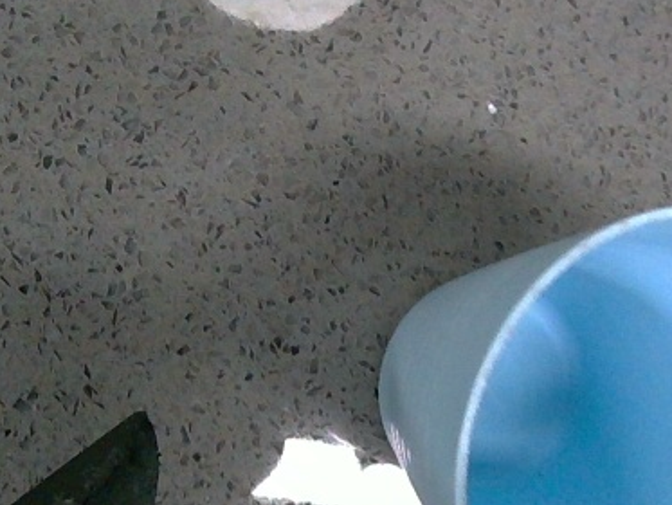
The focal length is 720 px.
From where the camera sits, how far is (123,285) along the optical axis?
163mm

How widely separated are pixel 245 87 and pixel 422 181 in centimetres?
4.7

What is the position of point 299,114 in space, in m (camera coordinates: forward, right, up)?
(0.174, -0.008, 0.032)

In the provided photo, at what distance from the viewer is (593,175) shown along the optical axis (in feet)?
0.621

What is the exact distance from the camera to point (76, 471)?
0.278ft

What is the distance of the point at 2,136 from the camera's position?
16.1 cm

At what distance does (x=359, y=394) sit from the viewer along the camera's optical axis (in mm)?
172

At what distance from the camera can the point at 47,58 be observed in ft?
0.538

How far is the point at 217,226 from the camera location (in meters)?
0.169

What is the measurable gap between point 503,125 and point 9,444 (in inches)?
5.44

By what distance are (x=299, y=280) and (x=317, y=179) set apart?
24 millimetres

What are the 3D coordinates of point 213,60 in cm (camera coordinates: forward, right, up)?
(17.1, -2.8, 4.4)

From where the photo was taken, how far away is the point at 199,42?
17.1 cm

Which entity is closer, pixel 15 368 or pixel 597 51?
pixel 15 368

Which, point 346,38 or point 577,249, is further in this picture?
point 346,38

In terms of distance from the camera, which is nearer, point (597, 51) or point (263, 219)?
point (263, 219)

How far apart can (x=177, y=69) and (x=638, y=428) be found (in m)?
0.133

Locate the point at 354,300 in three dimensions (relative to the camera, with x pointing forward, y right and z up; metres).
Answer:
(0.174, 0.005, -0.012)

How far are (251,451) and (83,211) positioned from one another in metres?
0.066

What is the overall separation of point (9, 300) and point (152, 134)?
0.047m

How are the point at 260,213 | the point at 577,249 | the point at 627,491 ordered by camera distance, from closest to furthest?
the point at 577,249 → the point at 627,491 → the point at 260,213

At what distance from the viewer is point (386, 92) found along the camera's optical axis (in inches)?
7.05

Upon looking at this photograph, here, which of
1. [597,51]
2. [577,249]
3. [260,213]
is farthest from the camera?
[597,51]
